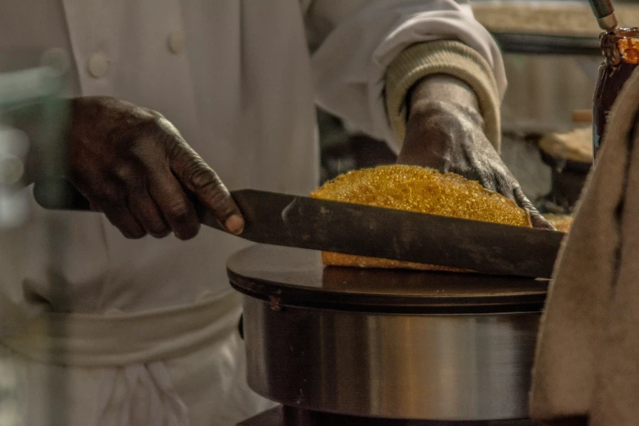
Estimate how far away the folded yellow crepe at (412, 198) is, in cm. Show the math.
Edges: (311, 196), (517, 206)
Physical span ≈ 27.3 cm
Apparent span = √((517 − 311)² + (206 − 196)²) = 206 px
Focal length ≈ 1480 px
Depth = focal length × physical span / apparent span = 1480 × 27.3 / 206 = 196.1 cm
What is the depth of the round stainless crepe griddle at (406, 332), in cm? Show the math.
Edges: (226, 271), (541, 313)
Physical span ≈ 38.0 cm
Apparent span = √((541 − 226)² + (313 − 271)²) = 318 px
Depth = focal length × physical span / apparent span = 1480 × 38.0 / 318 = 176.9 cm
